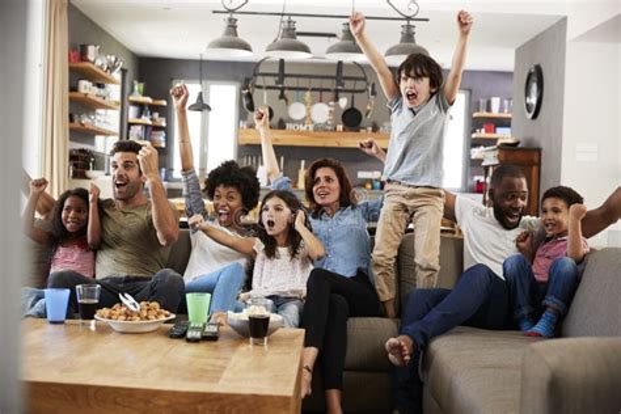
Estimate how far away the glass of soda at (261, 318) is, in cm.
201.0
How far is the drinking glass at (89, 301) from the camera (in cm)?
221.3
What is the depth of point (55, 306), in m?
2.205
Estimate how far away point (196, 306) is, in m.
2.176
